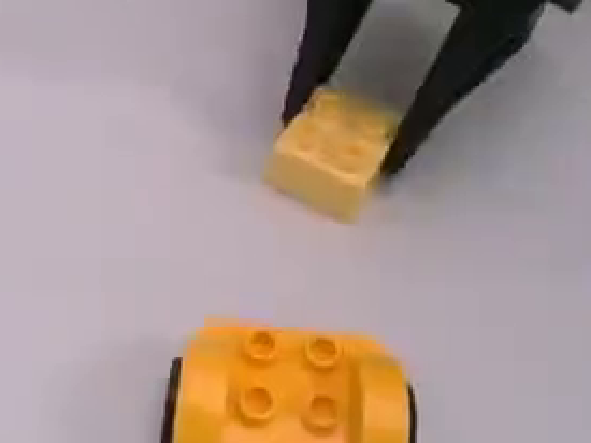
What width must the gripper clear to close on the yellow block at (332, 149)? 3.3 cm
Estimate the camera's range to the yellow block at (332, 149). 26.9 cm
